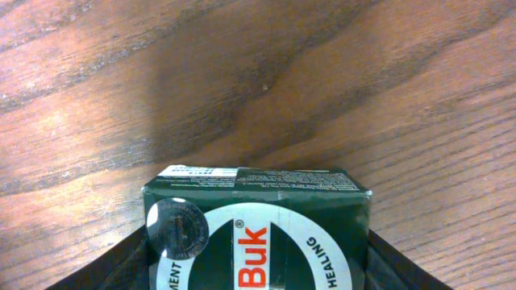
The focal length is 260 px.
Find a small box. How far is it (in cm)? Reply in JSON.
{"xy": [255, 229], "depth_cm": 6.8}
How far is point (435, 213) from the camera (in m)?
0.096
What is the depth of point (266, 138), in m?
0.092
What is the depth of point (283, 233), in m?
0.068
